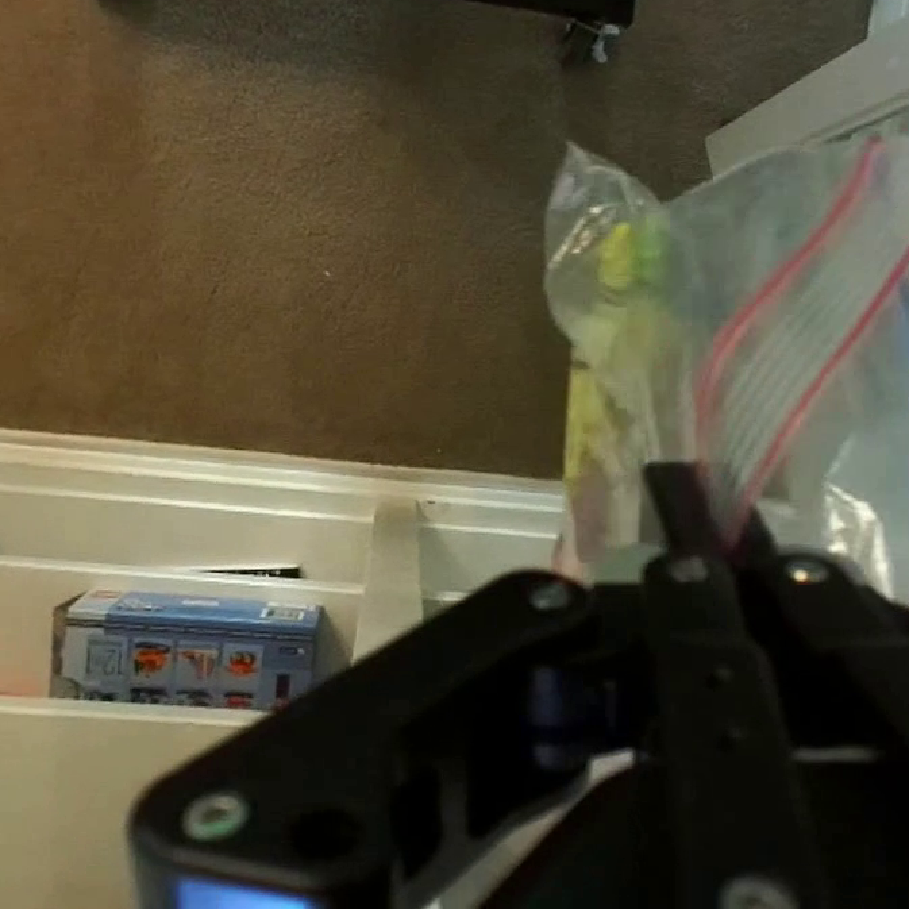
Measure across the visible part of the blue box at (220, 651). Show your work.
Real size ≈ 19.9 cm
Endpoints: (54, 641), (313, 657)
Apparent size = sqrt((313 - 54)^2 + (657 - 641)^2) = 259 px
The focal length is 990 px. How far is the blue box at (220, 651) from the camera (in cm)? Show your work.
Depth = focal length * real size / apparent size = 990 * 19.9 / 259 = 76.1 cm
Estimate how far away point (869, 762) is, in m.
0.10
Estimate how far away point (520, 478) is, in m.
1.30
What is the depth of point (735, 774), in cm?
8.4
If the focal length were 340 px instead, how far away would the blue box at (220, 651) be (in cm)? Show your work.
Depth = focal length * real size / apparent size = 340 * 19.9 / 259 = 26.1 cm
